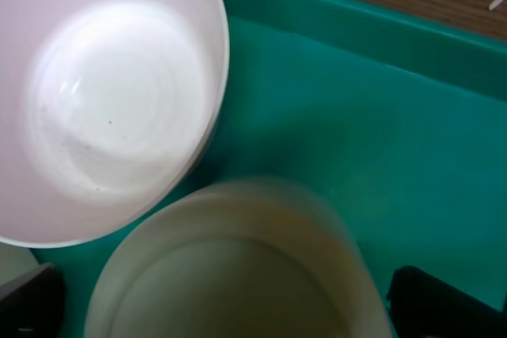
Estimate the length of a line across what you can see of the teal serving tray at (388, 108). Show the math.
Physical span: about 8.8 cm
Opposite edges: (356, 240), (420, 19)
Span in the image = sqrt((420 - 356)^2 + (240 - 19)^2) = 230 px
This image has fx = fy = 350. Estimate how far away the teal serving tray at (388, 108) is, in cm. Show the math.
Distance from the camera = focal length * physical span / span in the image = 350 * 8.8 / 230 = 13.4 cm
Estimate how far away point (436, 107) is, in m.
0.138
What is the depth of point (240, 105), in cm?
15.2
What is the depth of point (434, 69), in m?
0.138
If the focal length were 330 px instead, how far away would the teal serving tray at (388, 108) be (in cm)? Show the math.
Distance from the camera = focal length * physical span / span in the image = 330 * 8.8 / 230 = 12.6 cm
